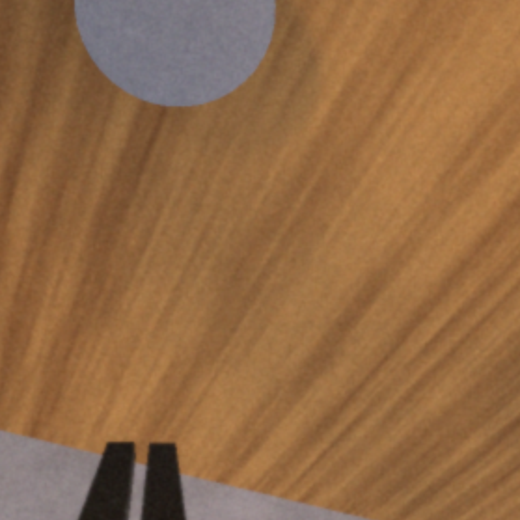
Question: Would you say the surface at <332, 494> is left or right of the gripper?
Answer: right

